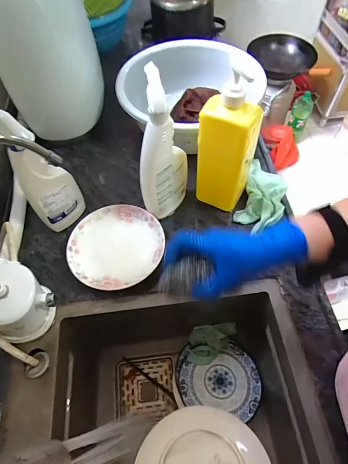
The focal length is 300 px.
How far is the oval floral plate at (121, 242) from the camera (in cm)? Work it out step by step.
Edges: (66, 247), (165, 247)
Physical size ≈ 18.4 cm
Apparent size = 165 - 66 = 99 px
Depth = focal length · physical size / apparent size = 300 · 18.4 / 99 = 55.8 cm
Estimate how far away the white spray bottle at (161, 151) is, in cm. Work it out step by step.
Edges: (156, 66), (156, 218)
Physical size ≈ 25.8 cm
Apparent size = 218 - 66 = 152 px
Depth = focal length · physical size / apparent size = 300 · 25.8 / 152 = 50.9 cm
